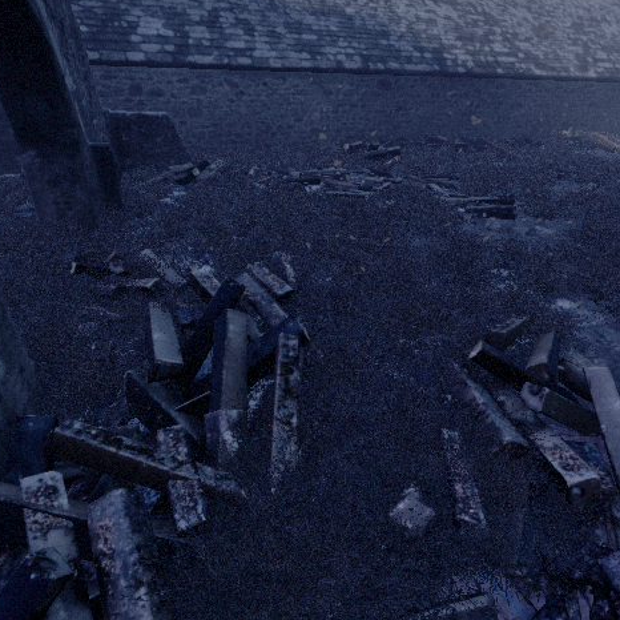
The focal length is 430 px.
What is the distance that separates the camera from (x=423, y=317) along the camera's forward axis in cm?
459

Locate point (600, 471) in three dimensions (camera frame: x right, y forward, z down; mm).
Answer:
(1942, 2703, 1075)

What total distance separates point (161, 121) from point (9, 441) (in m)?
10.0

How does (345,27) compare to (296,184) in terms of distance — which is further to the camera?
(345,27)

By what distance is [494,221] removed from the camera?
8.08 metres

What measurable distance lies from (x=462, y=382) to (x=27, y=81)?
22.3 ft

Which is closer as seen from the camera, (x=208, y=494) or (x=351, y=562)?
(x=351, y=562)

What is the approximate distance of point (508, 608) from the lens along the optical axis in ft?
7.25

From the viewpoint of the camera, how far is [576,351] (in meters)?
4.27

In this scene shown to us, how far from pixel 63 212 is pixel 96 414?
4687mm

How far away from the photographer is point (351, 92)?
49.0ft

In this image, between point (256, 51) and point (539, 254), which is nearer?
point (539, 254)

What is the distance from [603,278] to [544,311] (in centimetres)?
137

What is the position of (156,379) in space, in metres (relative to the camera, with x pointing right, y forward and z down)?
(-1.24, 3.62, 0.57)

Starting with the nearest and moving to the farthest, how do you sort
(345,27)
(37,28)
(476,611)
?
(476,611) < (37,28) < (345,27)

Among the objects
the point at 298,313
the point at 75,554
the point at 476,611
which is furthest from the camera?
the point at 298,313

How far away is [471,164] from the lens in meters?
13.0

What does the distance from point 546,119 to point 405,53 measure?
26.7ft

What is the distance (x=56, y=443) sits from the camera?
9.14 feet

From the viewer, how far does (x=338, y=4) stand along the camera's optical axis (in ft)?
50.2

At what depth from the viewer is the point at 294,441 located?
295 cm

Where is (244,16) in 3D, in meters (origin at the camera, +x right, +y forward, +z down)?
(-2.08, 13.85, -9.53)

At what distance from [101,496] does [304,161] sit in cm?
1157
